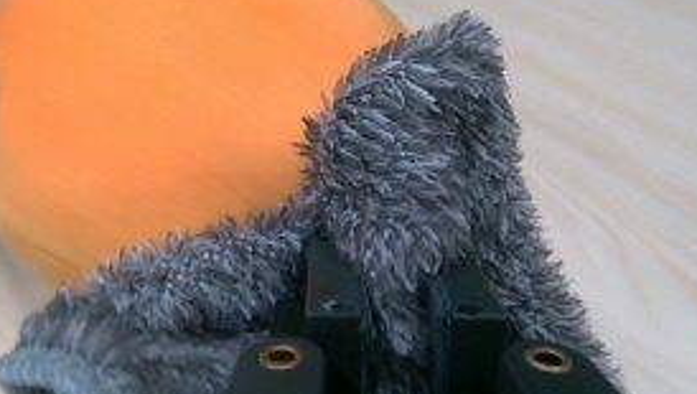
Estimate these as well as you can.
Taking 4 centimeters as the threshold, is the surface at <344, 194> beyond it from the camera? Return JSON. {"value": true}
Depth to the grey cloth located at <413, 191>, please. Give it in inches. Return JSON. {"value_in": 3.5}
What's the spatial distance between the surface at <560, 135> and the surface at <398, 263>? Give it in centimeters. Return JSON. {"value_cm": 16.3}
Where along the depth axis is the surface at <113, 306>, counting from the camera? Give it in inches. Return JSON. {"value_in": 3.5}
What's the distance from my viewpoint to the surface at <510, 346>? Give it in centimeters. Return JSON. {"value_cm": 7.2}
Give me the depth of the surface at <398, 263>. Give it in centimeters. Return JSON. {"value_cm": 8.6}
